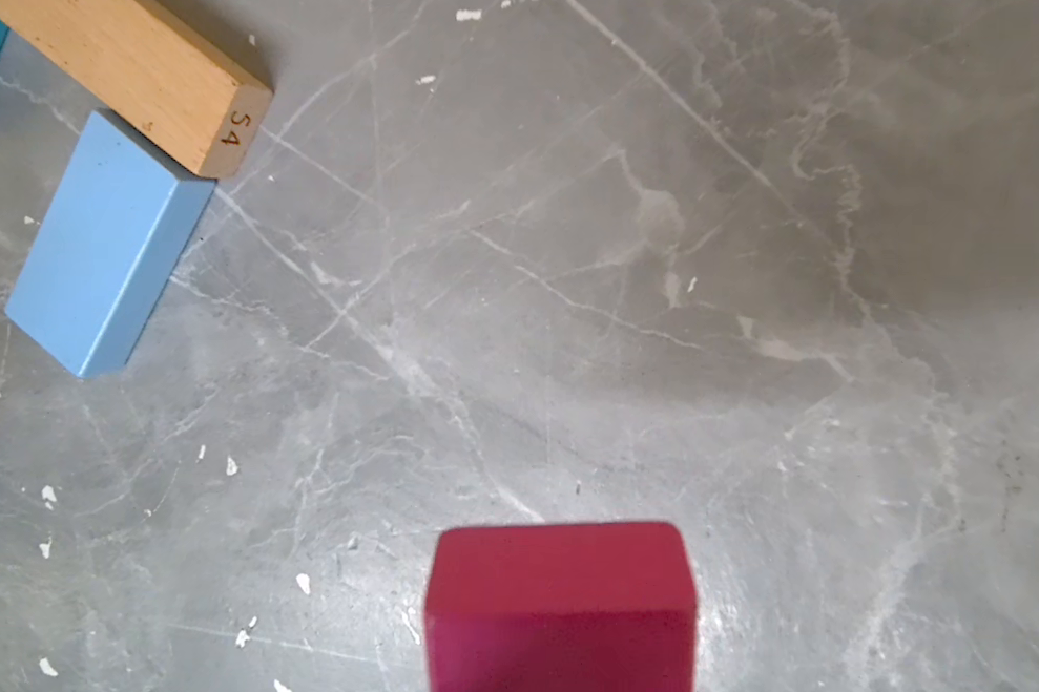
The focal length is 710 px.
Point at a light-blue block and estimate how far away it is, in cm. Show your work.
Location: (125, 210)
Opposite edges: (52, 355), (155, 146)
Span in the image = sqrt((155 - 52)^2 + (355 - 146)^2) = 233 px
True span ≈ 6.1 cm
Distance = focal length * true span / span in the image = 710 * 6.1 / 233 = 18.6 cm
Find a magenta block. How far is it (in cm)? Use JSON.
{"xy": [560, 612], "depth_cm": 7.1}
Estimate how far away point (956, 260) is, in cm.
15.5
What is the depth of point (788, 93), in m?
0.158
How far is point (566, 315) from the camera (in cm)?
17.5
